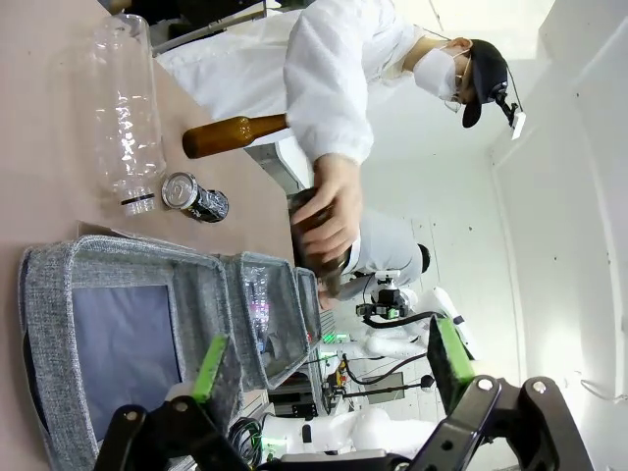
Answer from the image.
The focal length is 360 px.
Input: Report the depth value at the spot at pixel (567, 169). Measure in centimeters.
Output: 200.0 cm.
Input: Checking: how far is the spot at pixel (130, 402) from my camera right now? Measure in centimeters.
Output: 33.4 cm, roughly.
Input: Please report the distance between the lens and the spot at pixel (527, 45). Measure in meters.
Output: It's 1.805 m away.
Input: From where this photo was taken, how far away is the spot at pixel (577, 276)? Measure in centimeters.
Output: It's roughly 208.8 cm from the lens.
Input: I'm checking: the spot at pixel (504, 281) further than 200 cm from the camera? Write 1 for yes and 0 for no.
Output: 1
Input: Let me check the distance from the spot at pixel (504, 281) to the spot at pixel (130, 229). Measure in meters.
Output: The distance is about 3.760 m.
